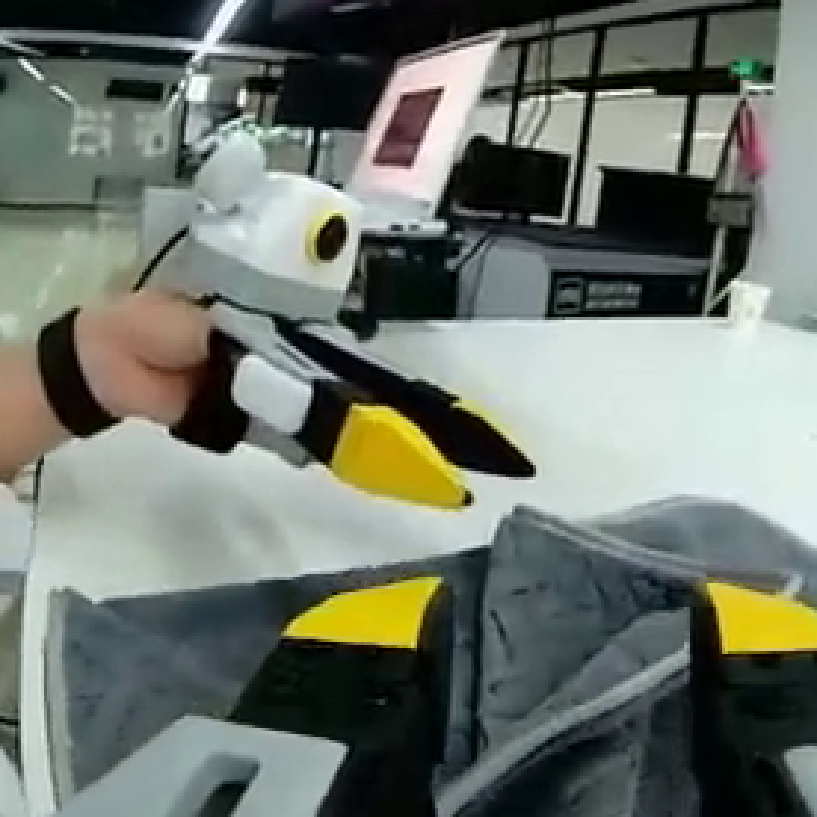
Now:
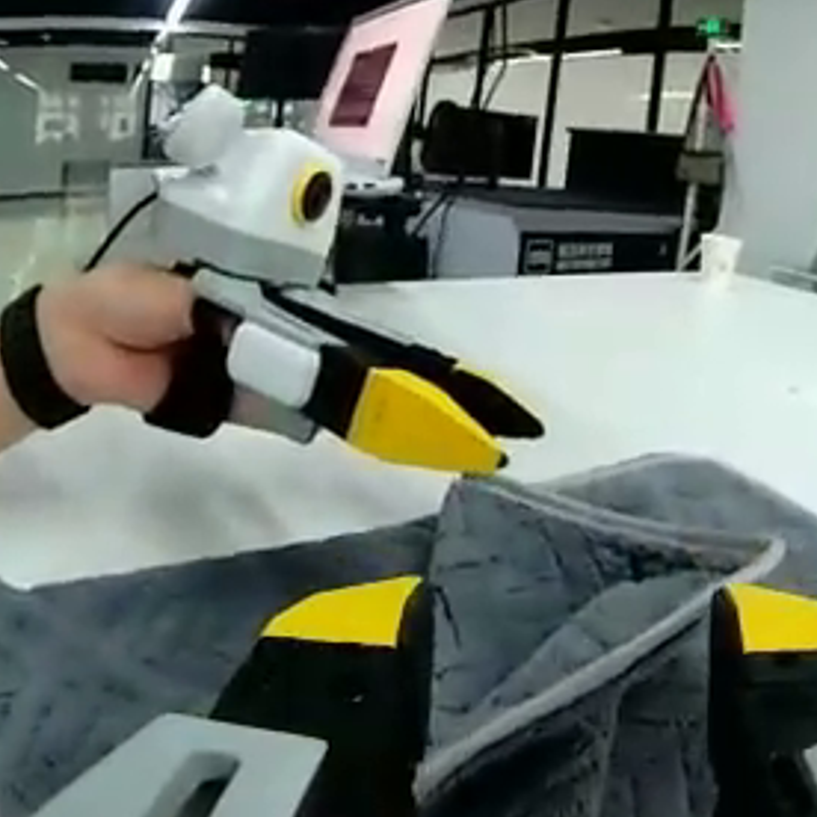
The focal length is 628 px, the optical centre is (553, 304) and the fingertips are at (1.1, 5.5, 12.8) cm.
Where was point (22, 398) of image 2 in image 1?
[60, 410]
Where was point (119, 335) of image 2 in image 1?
[150, 357]
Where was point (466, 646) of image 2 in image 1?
[518, 663]
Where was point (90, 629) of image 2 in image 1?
[162, 639]
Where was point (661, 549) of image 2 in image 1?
[692, 582]
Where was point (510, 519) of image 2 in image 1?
[556, 551]
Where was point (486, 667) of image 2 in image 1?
[537, 681]
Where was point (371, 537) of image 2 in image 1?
[425, 564]
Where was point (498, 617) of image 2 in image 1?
[544, 638]
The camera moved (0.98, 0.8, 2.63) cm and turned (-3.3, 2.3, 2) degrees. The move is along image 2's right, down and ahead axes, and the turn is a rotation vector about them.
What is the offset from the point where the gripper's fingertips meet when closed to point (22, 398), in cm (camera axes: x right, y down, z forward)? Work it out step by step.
In image 1: (60, 410)
Lens distortion: too large to triangulate
Depth ≈ 19.6 cm
Right of the camera ≈ -22.9 cm
Down from the camera ≈ 4.0 cm
Offset = (right, down, depth) - fingertips = (-22.9, 4.0, 19.6) - (1.1, 5.5, 12.8) = (-24.0, -1.5, 6.8) cm
Between the fingers? no
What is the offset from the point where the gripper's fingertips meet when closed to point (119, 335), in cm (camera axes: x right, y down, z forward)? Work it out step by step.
In image 1: (150, 357)
Lens distortion: too large to triangulate
Depth ≈ 21.6 cm
Right of the camera ≈ -18.1 cm
Down from the camera ≈ 1.3 cm
Offset = (right, down, depth) - fingertips = (-18.1, 1.3, 21.6) - (1.1, 5.5, 12.8) = (-19.2, -4.2, 8.8) cm
Between the fingers? no
